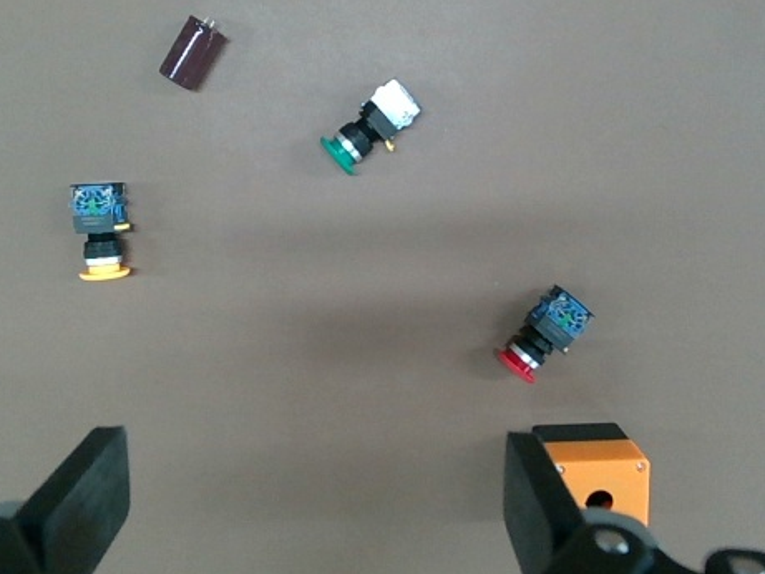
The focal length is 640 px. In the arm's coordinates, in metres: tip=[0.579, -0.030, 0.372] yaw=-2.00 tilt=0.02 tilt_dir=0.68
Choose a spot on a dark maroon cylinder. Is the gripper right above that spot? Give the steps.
Dark maroon cylinder: pixel (196, 50)
Going straight down, the gripper lands at: (355, 235)
Offset right in the picture: about -0.121 m
Offset up in the picture: about 0.149 m
Picture right, in the arm's axes = (cos(yaw), sin(yaw)) = (cos(-2.00), sin(-2.00)) = (-0.416, -0.909)
Picture up, in the arm's axes = (-sin(yaw), cos(yaw)) = (0.909, -0.416)
Move = offset right * picture right + offset up * picture up = -0.121 * (-0.416, -0.909) + 0.149 * (0.909, -0.416) = (0.186, 0.048) m
New position = tip + move = (0.579, -0.030) + (0.186, 0.048) = (0.765, 0.018) m
Distance to move = sqrt(0.186^2 + 0.048^2) = 0.192 m
Lined up (within 0.02 m)? 0.192 >= 0.02, so no
